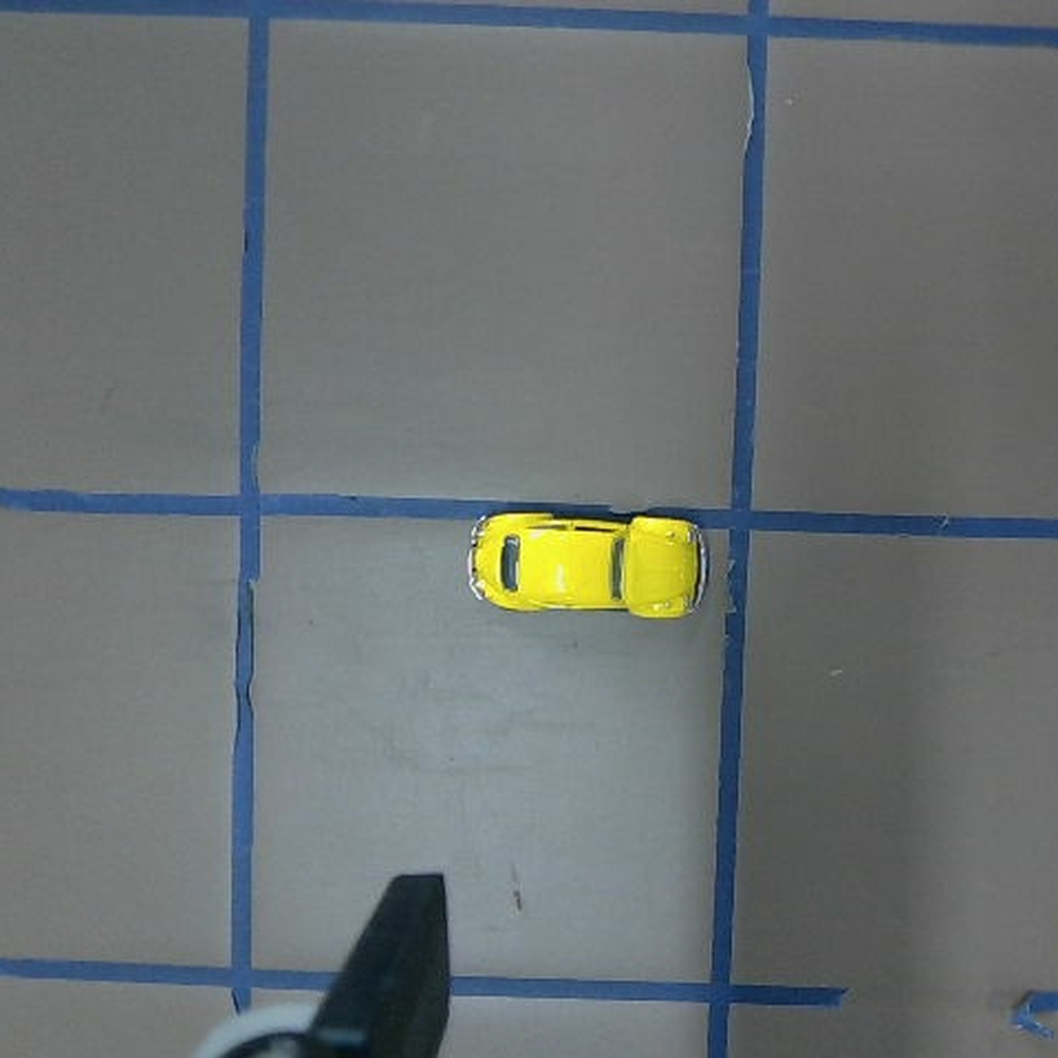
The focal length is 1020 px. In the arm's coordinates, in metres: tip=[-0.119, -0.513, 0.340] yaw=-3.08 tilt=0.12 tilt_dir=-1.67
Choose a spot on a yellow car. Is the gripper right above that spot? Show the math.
Yellow car: pixel (644, 567)
Where the gripper would land: (690, 649)
Error right in the picture ≈ -0.021 m
Error up in the picture ≈ 0.042 m
Picture right, in the arm's axes = (cos(yaw), sin(yaw)) = (cos(-3.08), sin(-3.08)) = (-0.998, -0.062)
Picture up, in the arm's axes = (-sin(yaw), cos(yaw)) = (0.062, -0.998)
Move = error right × picture right + error up × picture up = -0.021 × (-0.998, -0.062) + 0.042 × (0.062, -0.998) = (0.024, -0.041) m
New position = tip + move = (-0.119, -0.513) + (0.024, -0.041) = (-0.095, -0.554) m
Length of the move = √(0.024² + (-0.041)²) = 0.048 m
Lined up (within 0.02 m)? 0.048 ≥ 0.02, so no
